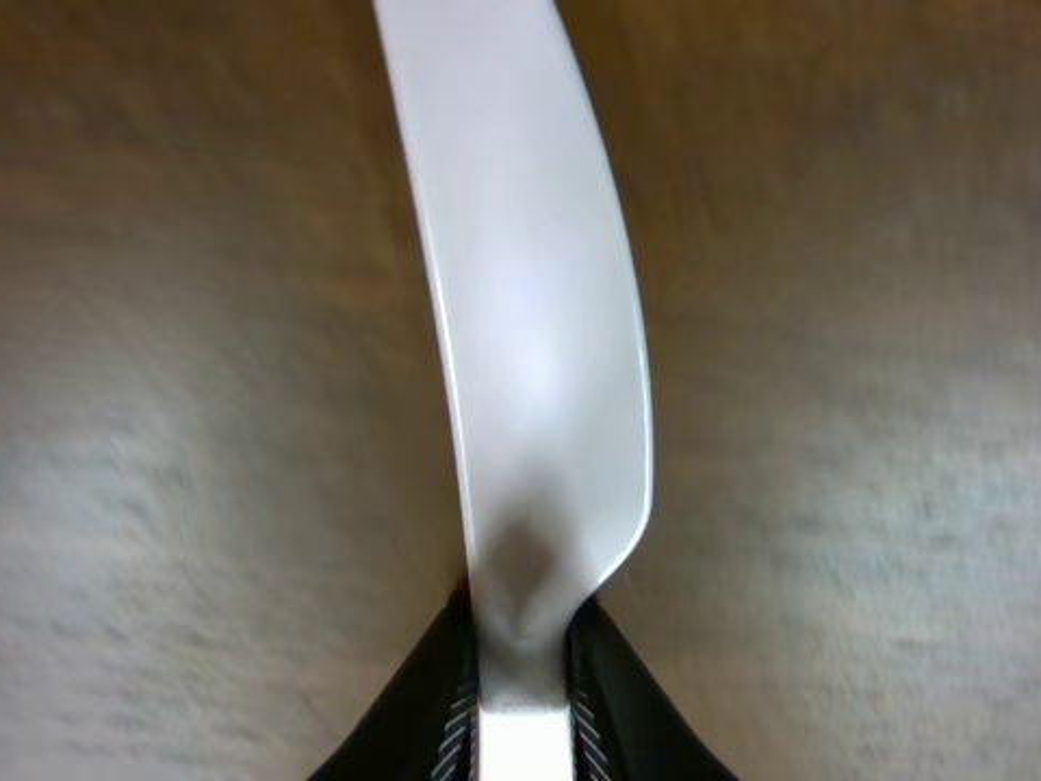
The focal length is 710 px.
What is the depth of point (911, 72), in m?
0.064
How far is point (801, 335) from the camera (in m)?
0.076
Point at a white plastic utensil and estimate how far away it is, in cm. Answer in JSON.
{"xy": [523, 239], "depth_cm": 7.1}
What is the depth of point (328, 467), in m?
0.085
